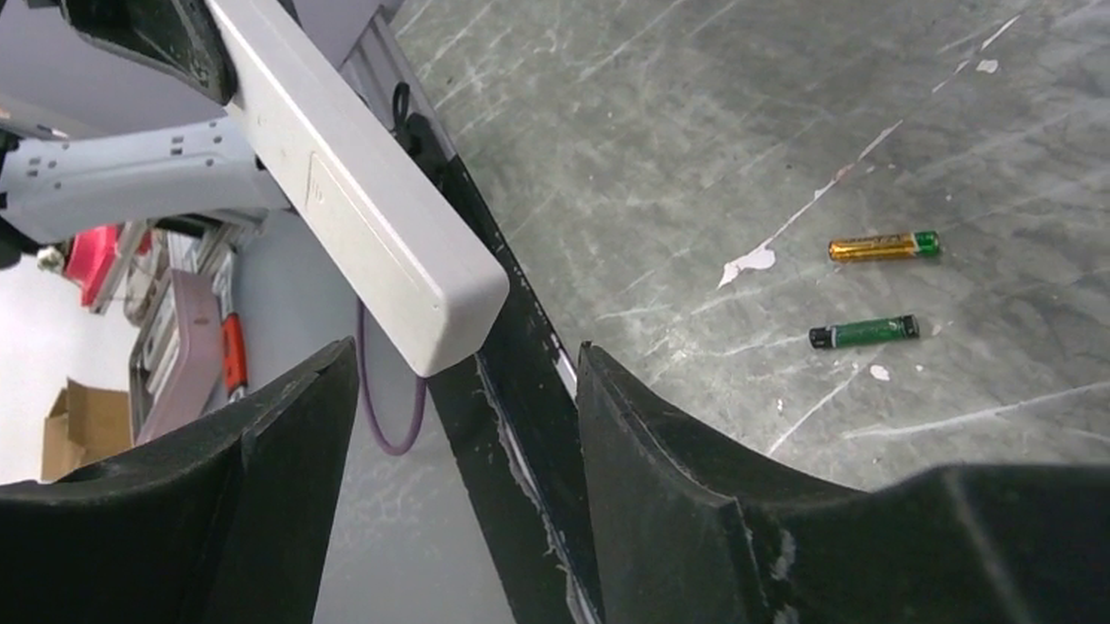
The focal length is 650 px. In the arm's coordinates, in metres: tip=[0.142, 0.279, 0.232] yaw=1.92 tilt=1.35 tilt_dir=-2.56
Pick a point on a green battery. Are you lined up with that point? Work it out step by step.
Green battery: pixel (879, 329)
Spot straight below the gripper: (836, 441)
Offset right in the image ≈ 0.030 m
Offset up in the image ≈ 0.043 m
Image right, in the arm's axes = (cos(yaw), sin(yaw)) = (cos(1.92), sin(1.92)) = (-0.342, 0.940)
Image up, in the arm's axes = (-sin(yaw), cos(yaw)) = (-0.940, -0.342)
Move = offset right × image right + offset up × image up = 0.030 × (-0.342, 0.940) + 0.043 × (-0.940, -0.342) = (-0.051, 0.013) m
Goal = tip + move = (0.142, 0.279) + (-0.051, 0.013) = (0.091, 0.292) m
Length of the move = √((-0.051)² + 0.013²) = 0.053 m
Lined up (within 0.02 m)? 0.053 ≥ 0.02, so no
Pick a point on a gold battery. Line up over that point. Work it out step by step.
Gold battery: pixel (906, 246)
Spot straight below the gripper: (836, 441)
Offset right in the image ≈ 0.047 m
Offset up in the image ≈ 0.077 m
Image right, in the arm's axes = (cos(yaw), sin(yaw)) = (cos(1.92), sin(1.92)) = (-0.342, 0.940)
Image up, in the arm's axes = (-sin(yaw), cos(yaw)) = (-0.940, -0.342)
Move = offset right × image right + offset up × image up = 0.047 × (-0.342, 0.940) + 0.077 × (-0.940, -0.342) = (-0.088, 0.018) m
Goal = tip + move = (0.142, 0.279) + (-0.088, 0.018) = (0.054, 0.297) m
Length of the move = √((-0.088)² + 0.018²) = 0.090 m
Lined up to begin with (within 0.02 m)? 0.090 ≥ 0.02, so no
